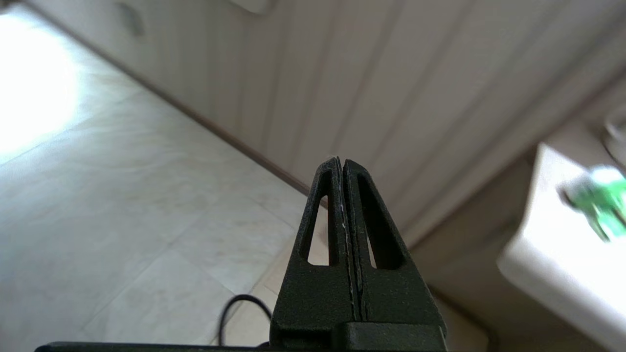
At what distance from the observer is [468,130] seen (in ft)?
2.356

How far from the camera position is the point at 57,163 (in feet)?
3.901

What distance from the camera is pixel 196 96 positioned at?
122.1cm

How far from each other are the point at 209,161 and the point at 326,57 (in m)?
0.706

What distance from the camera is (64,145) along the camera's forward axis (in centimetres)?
123.5

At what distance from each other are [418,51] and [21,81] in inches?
65.67

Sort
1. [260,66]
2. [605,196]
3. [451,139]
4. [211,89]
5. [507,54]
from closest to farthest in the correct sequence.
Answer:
[605,196] → [507,54] → [451,139] → [260,66] → [211,89]

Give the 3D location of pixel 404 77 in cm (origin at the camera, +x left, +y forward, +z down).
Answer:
(-20.3, 71.9, -23.4)

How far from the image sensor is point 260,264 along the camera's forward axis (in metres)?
1.080

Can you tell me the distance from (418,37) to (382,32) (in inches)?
3.11

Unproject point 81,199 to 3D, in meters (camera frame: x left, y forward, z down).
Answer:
(0.819, 1.122, 0.060)

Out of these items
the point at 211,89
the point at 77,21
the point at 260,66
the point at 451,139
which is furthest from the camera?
the point at 77,21

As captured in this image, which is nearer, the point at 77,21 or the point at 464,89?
the point at 464,89

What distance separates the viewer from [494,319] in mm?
1023

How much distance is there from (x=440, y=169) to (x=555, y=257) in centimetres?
47.1

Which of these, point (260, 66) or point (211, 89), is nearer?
point (260, 66)

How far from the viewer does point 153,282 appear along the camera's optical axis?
1.002 metres

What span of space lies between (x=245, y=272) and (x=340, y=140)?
0.532 m

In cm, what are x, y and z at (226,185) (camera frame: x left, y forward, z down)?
(33.7, 123.3, 1.3)

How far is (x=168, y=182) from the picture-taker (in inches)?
47.56

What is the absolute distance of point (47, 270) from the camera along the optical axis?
977 mm

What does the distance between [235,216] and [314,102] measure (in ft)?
1.705

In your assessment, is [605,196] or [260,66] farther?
[260,66]
